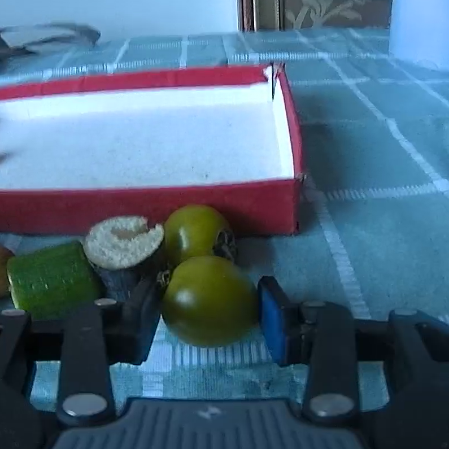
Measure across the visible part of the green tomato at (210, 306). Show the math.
Physical span ≈ 2.9 cm
Opposite edges: (210, 255), (210, 346)
Span in pixels = 346 - 255 = 91 px
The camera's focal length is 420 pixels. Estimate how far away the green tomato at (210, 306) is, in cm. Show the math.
Distance from the camera = focal length * physical span / span in pixels = 420 * 2.9 / 91 = 13.4 cm
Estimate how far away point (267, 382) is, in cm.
14.5
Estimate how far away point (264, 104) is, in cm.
36.7
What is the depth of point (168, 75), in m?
0.375
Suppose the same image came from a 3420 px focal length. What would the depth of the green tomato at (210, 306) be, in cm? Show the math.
Distance from the camera = focal length * physical span / span in pixels = 3420 * 2.9 / 91 = 109.0 cm
